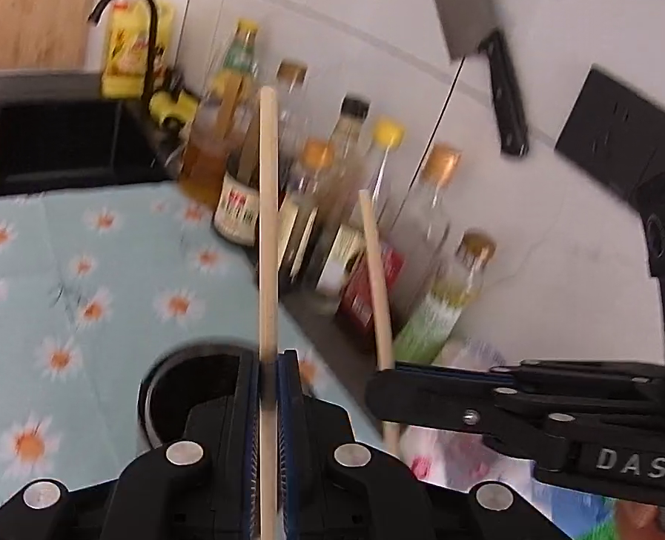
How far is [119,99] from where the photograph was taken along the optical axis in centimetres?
91.6

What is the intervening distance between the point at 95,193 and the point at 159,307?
0.254m

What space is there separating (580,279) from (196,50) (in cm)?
91.8

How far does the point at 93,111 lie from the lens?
89.2 centimetres

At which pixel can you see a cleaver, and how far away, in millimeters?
(470, 1), 396 millimeters

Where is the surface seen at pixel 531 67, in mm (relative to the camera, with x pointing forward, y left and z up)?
(378, -196, 189)

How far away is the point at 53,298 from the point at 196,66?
27.50 inches

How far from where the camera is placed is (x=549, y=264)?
0.406m

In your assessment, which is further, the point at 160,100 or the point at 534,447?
the point at 160,100

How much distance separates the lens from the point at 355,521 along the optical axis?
7.2 cm

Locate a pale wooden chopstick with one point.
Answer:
(268, 201)

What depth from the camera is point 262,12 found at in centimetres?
69.9

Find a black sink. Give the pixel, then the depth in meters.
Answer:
(62, 141), 0.886 meters

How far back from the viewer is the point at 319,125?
63.4 centimetres

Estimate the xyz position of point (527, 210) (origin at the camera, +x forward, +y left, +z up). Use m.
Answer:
(0.416, -0.191, 0.056)

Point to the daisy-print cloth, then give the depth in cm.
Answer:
(32, 290), 43.7 cm

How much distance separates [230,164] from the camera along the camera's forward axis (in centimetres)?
58.2

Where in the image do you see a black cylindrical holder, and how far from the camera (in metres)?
(162,393), 0.244 metres

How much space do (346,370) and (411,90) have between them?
331 millimetres

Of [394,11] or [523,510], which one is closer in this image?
[523,510]

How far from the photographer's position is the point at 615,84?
31.4 cm

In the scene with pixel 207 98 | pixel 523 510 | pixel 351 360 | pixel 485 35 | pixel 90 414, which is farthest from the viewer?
pixel 207 98
